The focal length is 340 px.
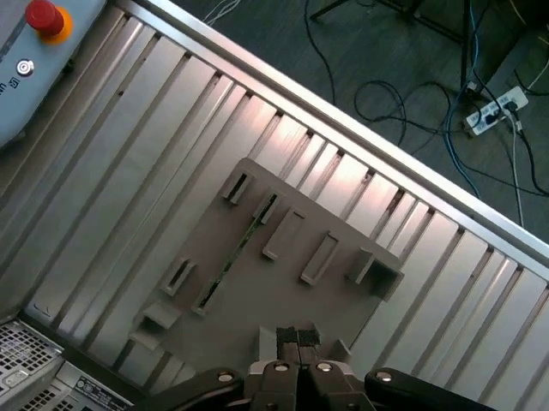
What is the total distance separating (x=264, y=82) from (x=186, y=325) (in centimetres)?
27.7

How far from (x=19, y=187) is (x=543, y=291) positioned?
0.58 meters

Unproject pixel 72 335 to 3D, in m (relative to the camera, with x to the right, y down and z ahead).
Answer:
(-0.213, 0.133, 0.357)

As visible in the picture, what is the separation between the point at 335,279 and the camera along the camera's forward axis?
361 mm

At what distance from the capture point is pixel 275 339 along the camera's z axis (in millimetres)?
342

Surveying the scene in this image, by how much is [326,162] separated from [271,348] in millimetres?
199

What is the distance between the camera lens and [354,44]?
1.22 metres

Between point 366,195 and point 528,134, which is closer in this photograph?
point 366,195

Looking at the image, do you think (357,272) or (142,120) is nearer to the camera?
(357,272)

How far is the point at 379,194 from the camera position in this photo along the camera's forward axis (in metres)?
0.37

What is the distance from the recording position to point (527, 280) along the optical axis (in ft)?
1.23

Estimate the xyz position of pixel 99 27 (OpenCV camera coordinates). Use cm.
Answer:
(-18.9, -19.9, 36.5)

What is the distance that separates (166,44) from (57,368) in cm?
35.6

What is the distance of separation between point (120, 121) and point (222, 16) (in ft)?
3.41

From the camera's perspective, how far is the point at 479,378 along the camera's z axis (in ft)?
1.21

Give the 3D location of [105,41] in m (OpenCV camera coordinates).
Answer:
(-0.182, -0.185, 0.367)

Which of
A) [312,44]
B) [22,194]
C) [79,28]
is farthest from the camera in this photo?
[312,44]

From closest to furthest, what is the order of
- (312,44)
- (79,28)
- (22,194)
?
(79,28)
(22,194)
(312,44)

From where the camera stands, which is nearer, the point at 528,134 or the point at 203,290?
the point at 203,290

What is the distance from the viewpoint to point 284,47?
1.21 meters

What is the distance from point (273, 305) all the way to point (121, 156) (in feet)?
0.75

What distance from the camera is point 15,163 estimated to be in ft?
1.18

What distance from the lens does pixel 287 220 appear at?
13.78 inches
